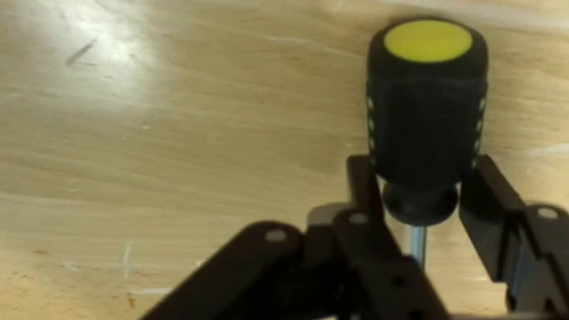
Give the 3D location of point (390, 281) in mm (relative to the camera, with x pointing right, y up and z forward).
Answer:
(19, -22, 94)

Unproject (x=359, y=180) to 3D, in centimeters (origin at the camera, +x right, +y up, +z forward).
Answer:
(2.1, -0.6, 14.6)

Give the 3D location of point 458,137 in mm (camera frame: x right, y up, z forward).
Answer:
(45, 6, 133)

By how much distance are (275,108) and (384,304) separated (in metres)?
0.093

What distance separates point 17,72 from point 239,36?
2.94 inches

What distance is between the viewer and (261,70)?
0.162 meters

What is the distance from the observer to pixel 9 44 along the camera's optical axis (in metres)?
0.174

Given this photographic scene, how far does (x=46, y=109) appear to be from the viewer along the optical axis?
187 mm

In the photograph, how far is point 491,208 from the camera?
0.133m

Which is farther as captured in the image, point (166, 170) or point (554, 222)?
point (166, 170)

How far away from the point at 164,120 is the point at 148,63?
0.021 metres

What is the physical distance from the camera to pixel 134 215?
0.213 m

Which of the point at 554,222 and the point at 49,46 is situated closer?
the point at 554,222

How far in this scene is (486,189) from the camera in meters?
0.137

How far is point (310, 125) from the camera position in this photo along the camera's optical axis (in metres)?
0.172

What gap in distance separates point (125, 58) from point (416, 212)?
0.099 metres

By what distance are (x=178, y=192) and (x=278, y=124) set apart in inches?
2.03

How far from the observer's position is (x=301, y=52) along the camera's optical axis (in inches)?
6.14

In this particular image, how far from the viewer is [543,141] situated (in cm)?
16.1

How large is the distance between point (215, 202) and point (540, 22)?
0.409 ft
